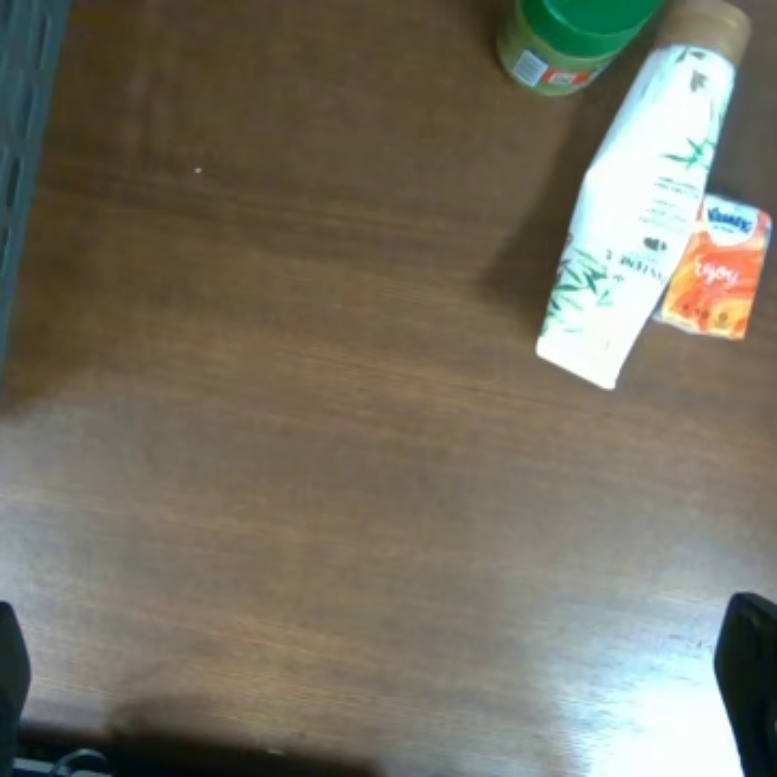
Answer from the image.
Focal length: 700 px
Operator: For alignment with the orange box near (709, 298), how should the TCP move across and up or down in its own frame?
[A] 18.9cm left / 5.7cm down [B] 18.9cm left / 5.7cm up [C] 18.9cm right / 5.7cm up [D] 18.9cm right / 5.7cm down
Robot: D
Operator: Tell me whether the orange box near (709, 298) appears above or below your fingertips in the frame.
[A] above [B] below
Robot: A
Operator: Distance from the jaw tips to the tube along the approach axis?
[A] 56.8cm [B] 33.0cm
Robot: B
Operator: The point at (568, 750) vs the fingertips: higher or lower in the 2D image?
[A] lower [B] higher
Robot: A
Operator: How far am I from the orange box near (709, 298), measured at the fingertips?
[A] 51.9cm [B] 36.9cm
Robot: B
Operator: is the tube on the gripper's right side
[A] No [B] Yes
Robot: B
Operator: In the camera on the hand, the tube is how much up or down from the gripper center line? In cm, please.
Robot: 1.4cm up
